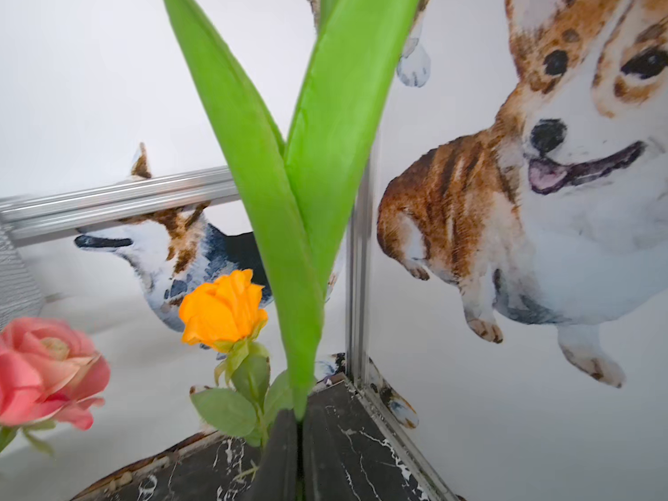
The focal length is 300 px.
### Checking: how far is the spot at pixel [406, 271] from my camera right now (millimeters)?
460

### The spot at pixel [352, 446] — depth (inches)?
19.7

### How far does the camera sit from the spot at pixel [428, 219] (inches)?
15.7

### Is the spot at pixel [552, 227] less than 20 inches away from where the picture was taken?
yes

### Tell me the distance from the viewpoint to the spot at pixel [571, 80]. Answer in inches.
9.8

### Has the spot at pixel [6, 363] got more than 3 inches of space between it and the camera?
yes

